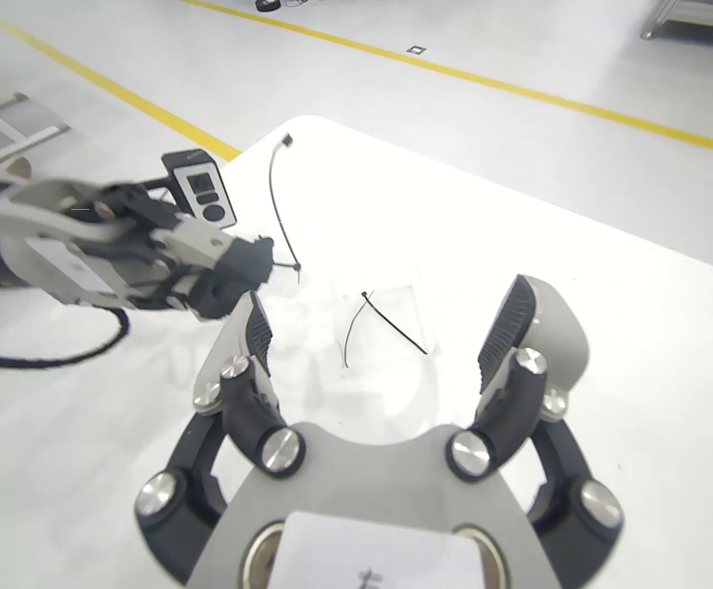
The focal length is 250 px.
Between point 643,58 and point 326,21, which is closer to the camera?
point 643,58

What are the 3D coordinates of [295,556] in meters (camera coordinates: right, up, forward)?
(-0.015, -0.050, 0.044)

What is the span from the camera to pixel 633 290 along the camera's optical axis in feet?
0.910

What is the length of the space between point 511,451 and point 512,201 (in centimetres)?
35.9

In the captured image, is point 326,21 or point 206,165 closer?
point 206,165

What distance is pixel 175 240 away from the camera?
138 mm

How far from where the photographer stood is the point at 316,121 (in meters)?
0.468

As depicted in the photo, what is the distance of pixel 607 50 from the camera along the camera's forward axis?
1831 millimetres

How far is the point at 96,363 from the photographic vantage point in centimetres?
26.7

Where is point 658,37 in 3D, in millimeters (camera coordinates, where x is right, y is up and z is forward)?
(2183, 1846, 1891)

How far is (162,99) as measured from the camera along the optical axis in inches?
71.92

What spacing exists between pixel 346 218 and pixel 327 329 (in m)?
0.160

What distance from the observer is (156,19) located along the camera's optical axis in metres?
2.613

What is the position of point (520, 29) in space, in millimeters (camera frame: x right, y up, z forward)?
(1180, 2029, 2050)

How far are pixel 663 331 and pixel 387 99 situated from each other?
1.945m

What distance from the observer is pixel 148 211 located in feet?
0.465

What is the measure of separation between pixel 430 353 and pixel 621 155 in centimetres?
181.0

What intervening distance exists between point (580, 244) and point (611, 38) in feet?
9.380

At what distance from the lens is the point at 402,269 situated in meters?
0.307

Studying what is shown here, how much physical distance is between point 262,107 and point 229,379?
2166 millimetres

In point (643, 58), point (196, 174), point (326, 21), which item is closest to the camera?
point (196, 174)

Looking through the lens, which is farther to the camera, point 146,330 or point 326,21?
point 326,21

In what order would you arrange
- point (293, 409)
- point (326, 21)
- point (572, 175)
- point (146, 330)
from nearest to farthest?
point (293, 409)
point (146, 330)
point (572, 175)
point (326, 21)
